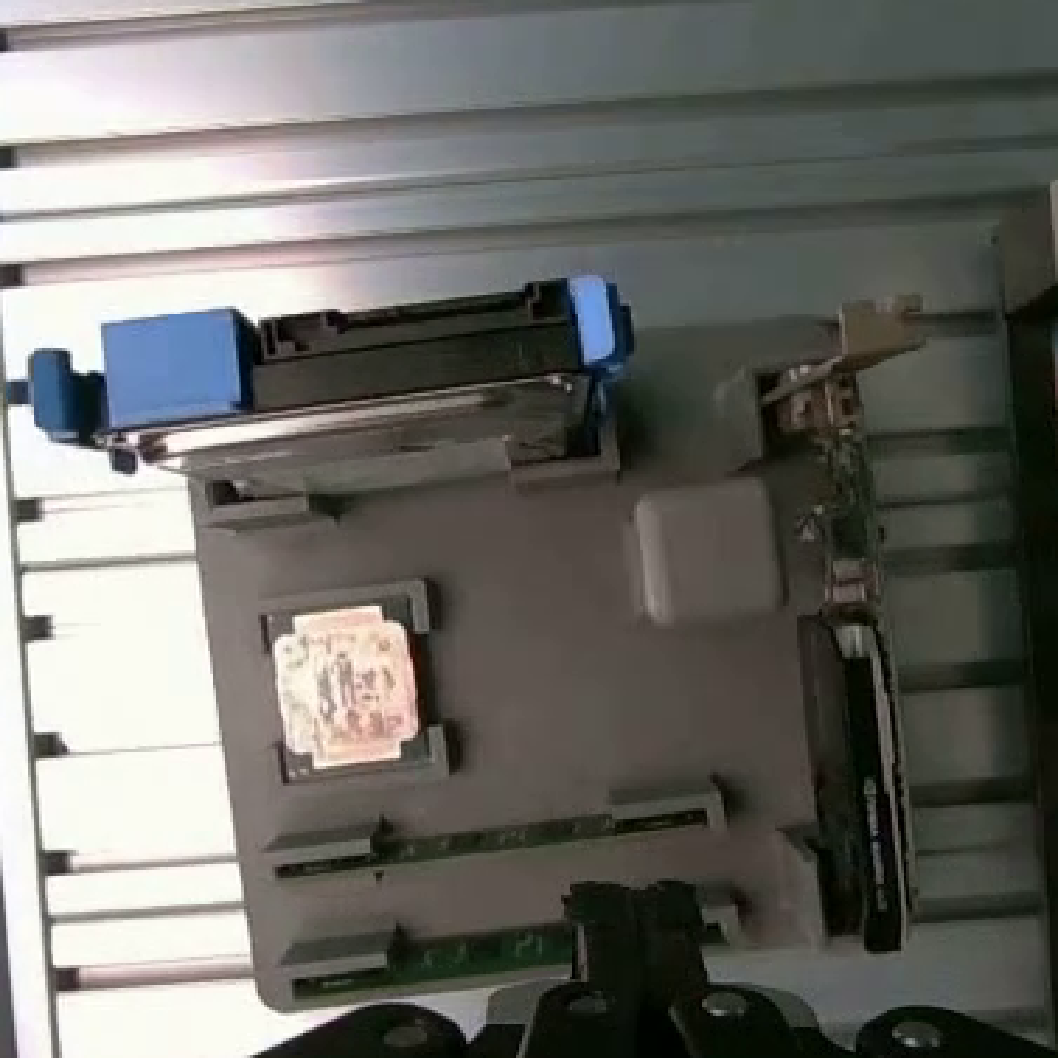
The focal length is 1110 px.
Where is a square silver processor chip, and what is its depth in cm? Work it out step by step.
Position in the image: (343, 674)
Edge pixels: (338, 611), (355, 764)
Span in the image = sqrt((355 - 338)^2 + (764 - 611)^2) = 154 px
Actual span: about 4.9 cm
Distance = focal length * actual span / span in the image = 1110 * 4.9 / 154 = 35.3 cm
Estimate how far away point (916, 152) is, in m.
0.376
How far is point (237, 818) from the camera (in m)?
0.366
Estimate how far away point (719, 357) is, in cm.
36.6
